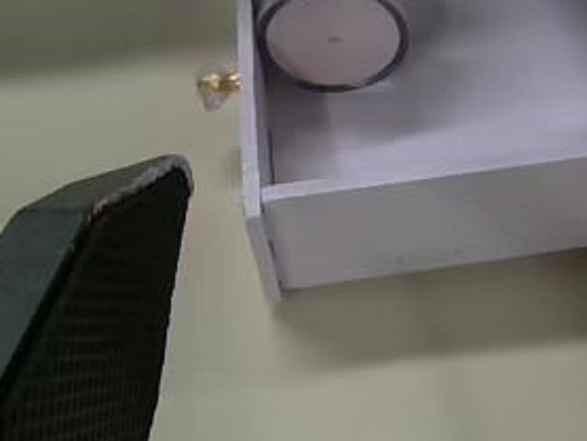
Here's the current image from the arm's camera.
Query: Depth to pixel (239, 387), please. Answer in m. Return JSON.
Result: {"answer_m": 0.256}
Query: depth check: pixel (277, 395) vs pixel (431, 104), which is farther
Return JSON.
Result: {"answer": "pixel (431, 104)"}
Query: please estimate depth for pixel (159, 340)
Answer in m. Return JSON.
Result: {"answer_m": 0.095}
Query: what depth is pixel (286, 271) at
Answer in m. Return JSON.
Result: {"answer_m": 0.262}
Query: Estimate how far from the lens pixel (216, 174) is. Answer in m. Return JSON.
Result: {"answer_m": 0.302}
